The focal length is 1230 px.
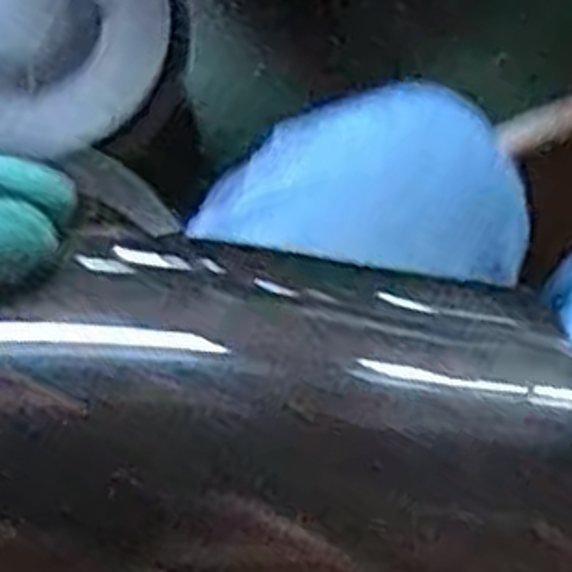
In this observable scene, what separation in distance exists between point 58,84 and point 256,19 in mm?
136

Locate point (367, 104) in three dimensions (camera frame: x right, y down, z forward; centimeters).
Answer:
(3.0, -6.7, 45.6)

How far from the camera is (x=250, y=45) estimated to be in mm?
548

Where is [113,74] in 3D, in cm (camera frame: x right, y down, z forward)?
(-6.2, -7.6, 43.8)

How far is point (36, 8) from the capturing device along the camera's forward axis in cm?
44.4

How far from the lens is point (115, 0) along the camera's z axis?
0.449 m

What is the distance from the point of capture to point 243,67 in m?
0.551

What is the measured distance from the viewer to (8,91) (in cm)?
43.1

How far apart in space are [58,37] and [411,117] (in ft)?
0.430

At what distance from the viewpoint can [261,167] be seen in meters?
0.457

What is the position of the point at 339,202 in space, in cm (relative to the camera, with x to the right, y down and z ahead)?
(1.8, -2.9, 42.4)

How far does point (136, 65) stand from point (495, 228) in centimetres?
14.0

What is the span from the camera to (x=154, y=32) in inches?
17.52

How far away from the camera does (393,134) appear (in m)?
0.430

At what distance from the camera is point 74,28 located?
1.454ft
